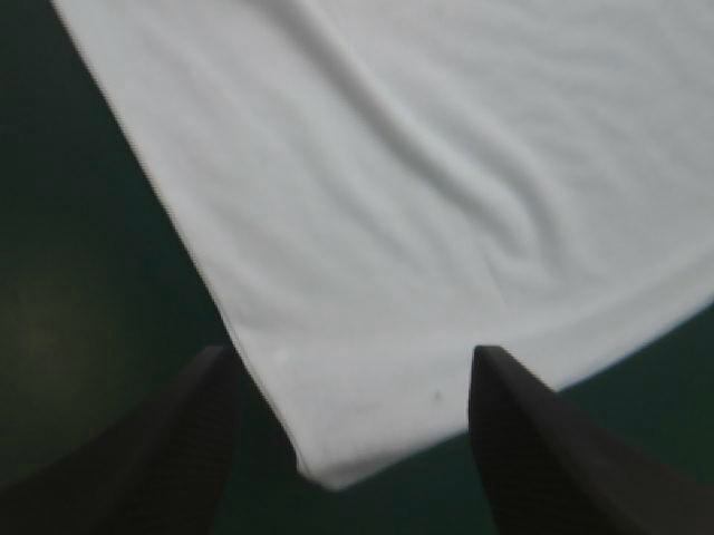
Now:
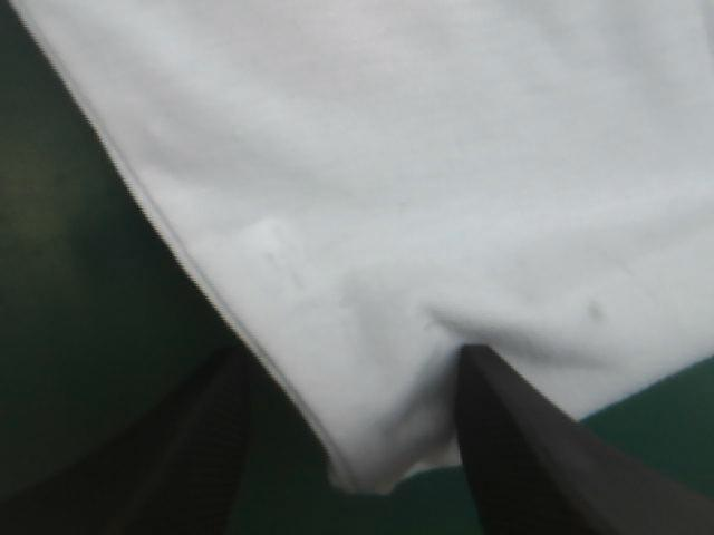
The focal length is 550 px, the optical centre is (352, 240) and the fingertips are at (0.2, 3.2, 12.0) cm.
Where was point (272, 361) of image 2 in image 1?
[278, 411]
